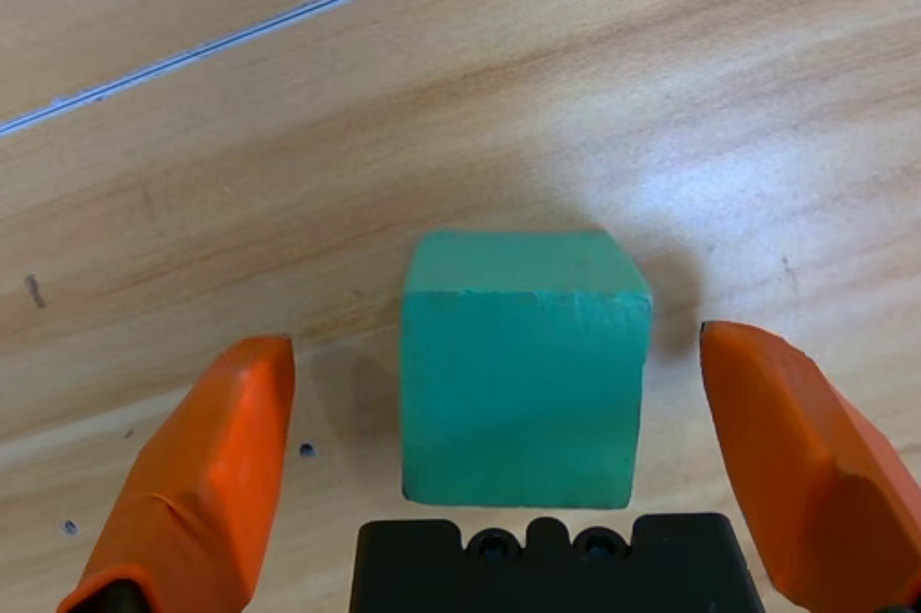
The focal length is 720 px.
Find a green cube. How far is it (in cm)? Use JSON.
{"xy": [524, 363], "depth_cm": 11.7}
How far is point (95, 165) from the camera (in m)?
0.15
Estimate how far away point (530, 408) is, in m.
0.12
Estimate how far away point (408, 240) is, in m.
0.15
